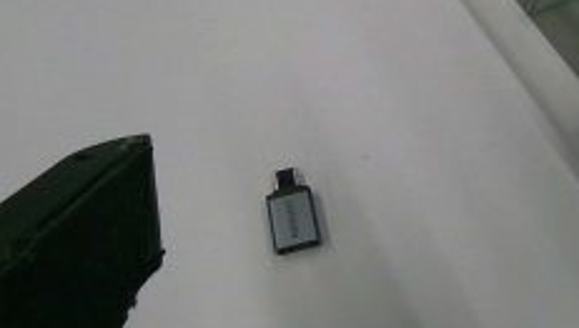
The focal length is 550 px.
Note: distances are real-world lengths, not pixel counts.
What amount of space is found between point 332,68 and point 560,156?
8.5 cm

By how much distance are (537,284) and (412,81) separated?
7.9cm

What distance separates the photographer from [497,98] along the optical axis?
0.595ft

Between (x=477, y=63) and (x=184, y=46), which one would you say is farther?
(x=184, y=46)

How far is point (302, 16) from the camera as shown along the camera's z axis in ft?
0.691

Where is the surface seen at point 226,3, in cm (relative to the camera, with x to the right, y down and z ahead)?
(-2.5, -6.4, 21.9)

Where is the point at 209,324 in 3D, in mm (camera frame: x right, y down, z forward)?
(-23, 47, 170)

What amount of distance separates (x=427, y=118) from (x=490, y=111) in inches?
0.86

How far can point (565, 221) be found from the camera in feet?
0.526

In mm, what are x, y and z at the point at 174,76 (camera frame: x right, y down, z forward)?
(-42, -33, 209)

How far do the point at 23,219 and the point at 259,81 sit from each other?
13.9 cm

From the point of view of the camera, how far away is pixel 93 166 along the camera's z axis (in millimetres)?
81

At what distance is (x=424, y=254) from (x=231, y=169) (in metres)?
0.070

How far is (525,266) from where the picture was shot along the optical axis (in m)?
0.158

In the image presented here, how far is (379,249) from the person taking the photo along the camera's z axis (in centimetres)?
16.9

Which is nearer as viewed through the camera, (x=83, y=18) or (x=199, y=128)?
(x=199, y=128)

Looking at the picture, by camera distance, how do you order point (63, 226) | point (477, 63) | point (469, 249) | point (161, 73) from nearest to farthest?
point (63, 226) → point (469, 249) → point (477, 63) → point (161, 73)

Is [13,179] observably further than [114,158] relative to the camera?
Yes

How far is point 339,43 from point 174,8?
0.231ft

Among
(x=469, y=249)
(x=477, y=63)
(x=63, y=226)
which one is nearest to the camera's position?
(x=63, y=226)

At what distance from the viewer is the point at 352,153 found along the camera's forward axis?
18.3 cm

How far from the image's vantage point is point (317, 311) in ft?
0.542

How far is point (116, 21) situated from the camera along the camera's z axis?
22.5 centimetres
